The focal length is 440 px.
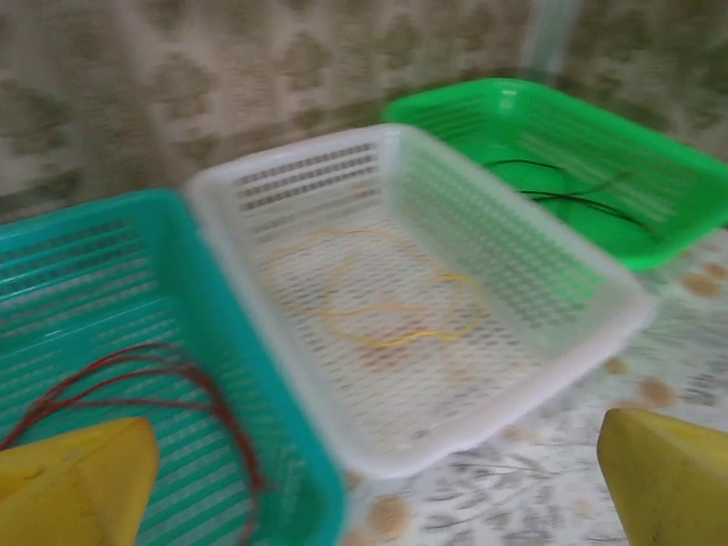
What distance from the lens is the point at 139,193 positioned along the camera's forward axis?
401mm

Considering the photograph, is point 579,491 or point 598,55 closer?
point 579,491

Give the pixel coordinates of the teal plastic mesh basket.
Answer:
(68, 261)

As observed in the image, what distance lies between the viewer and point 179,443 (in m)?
0.339

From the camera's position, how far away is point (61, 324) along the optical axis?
0.408 meters

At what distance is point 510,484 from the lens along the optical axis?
32.6 cm

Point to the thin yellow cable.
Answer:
(419,333)

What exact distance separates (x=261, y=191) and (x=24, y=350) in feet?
0.858

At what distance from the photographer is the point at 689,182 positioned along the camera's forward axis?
0.503 meters

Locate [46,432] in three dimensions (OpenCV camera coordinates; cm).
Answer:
(-25.0, 12.4, 34.1)

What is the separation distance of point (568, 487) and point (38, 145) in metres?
0.537

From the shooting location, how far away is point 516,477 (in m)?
0.330

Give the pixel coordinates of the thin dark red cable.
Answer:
[148, 370]

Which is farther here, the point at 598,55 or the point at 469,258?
the point at 598,55

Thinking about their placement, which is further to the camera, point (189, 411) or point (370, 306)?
point (370, 306)

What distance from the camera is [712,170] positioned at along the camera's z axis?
1.581ft

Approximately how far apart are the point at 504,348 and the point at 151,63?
43.0 centimetres

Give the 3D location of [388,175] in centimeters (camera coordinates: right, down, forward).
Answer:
(2.5, -11.8, 53.5)

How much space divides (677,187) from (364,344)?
1.369 feet

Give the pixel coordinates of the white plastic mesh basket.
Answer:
(546, 284)

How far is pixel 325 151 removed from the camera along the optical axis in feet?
1.594
